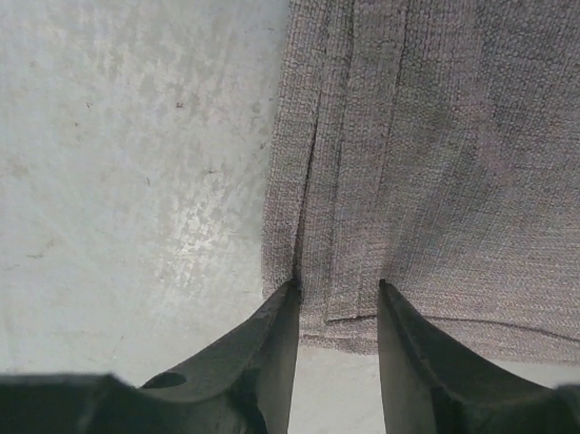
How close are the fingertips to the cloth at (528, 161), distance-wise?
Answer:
Around 2.8in to the cloth at (528, 161).
